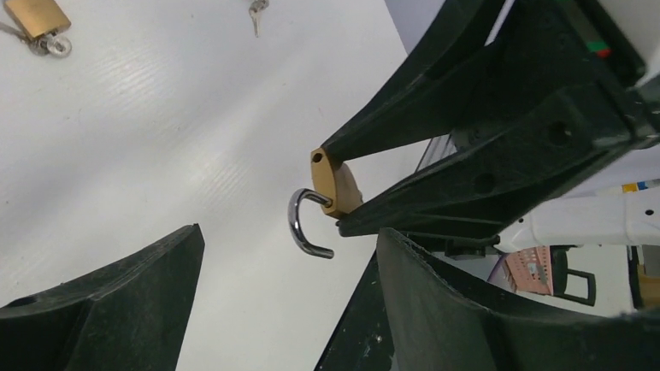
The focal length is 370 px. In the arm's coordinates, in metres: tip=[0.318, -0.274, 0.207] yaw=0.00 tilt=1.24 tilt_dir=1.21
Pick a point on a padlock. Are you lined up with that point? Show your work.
Padlock: pixel (37, 14)
Spot straight below the gripper: (117, 246)
Gap right in the image: about -0.074 m
Gap up in the image: about 0.156 m
Image right, in the arm's axes = (cos(yaw), sin(yaw)) = (cos(0.00), sin(0.00)) = (1.000, 0.000)
Image up, in the arm's axes = (-sin(yaw), cos(yaw)) = (0.000, 1.000)
Move = gap right * image right + gap up * image up = -0.074 * (1.000, 0.000) + 0.156 * (0.000, 1.000) = (-0.074, 0.156) m
Goal = tip + move = (0.318, -0.274) + (-0.074, 0.156) = (0.244, -0.118) m
Length of the move = sqrt((-0.074)^2 + 0.156^2) = 0.173 m
Lined up (within 0.02 m)? 0.173 >= 0.02, so no
